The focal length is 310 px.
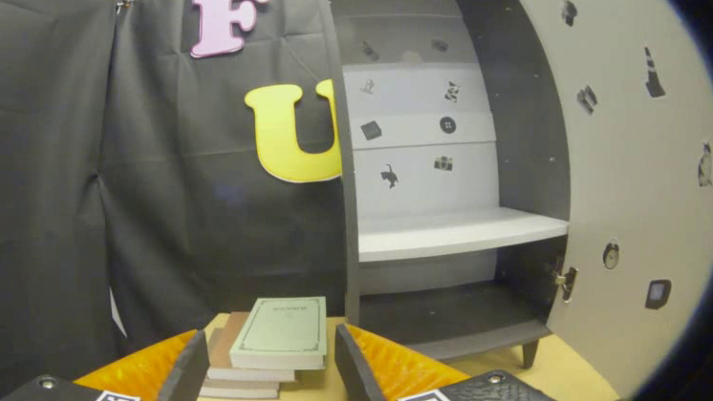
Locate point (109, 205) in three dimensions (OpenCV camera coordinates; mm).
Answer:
(-821, 36, 783)

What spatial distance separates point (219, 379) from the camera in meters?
0.484

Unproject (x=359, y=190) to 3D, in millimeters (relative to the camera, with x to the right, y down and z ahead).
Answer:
(9, -26, 715)

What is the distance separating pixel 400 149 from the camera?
0.713m

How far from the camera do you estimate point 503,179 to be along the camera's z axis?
715 millimetres

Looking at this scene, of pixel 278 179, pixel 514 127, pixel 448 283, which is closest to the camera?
pixel 514 127

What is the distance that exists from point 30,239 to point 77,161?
13.68 inches

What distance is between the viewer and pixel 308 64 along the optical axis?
87.6cm

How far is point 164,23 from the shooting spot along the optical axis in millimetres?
808

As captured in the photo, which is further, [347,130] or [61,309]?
[61,309]

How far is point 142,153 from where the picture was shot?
79.7 cm

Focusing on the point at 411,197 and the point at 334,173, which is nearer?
the point at 411,197

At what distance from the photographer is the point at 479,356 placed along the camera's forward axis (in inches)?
16.91

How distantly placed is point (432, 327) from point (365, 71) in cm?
66.4

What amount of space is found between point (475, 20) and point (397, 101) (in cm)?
36.3

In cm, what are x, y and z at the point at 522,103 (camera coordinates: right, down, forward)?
(37.9, -22.0, 56.8)

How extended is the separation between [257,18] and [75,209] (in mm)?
990

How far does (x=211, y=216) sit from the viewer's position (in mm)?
841

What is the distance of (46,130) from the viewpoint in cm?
52.5

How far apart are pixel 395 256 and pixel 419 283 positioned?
351 millimetres

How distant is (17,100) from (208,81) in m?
0.646

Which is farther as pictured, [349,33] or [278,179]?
[278,179]

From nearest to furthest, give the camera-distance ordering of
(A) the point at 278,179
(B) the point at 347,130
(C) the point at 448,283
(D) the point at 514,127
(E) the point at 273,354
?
1. (B) the point at 347,130
2. (E) the point at 273,354
3. (D) the point at 514,127
4. (C) the point at 448,283
5. (A) the point at 278,179
